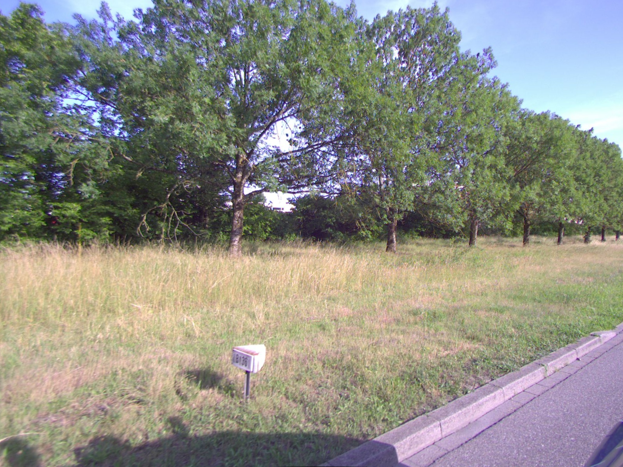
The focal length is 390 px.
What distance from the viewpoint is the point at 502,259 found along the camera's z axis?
17732 millimetres

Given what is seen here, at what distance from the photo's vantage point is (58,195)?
16661 mm

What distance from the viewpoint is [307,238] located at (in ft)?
82.8

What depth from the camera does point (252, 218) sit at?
2416 centimetres

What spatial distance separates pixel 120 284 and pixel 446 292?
24.0ft

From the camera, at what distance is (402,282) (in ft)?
36.2

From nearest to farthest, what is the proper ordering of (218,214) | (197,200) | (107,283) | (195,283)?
(107,283)
(195,283)
(197,200)
(218,214)

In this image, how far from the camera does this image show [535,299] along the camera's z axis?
820 centimetres

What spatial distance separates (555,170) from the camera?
25101mm

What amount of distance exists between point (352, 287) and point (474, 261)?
7.86m

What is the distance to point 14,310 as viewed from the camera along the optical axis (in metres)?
6.29

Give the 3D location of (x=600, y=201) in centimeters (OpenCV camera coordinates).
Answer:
(2636, -280, 3453)

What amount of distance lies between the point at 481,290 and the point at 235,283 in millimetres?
6096

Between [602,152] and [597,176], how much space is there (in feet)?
26.6

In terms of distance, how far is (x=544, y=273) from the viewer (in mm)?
14532

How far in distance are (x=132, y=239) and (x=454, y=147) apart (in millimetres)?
15919

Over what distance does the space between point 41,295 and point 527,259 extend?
17.4 m

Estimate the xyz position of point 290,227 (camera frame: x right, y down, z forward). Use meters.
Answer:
(-1.48, -0.38, 27.30)

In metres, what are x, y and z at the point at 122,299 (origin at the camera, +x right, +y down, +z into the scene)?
(-3.40, 1.14, 7.07)

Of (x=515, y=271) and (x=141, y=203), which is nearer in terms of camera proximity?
(x=515, y=271)

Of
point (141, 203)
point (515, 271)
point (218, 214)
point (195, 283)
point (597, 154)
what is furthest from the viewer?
point (597, 154)

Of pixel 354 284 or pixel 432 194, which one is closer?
pixel 354 284

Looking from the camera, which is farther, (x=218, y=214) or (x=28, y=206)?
(x=218, y=214)
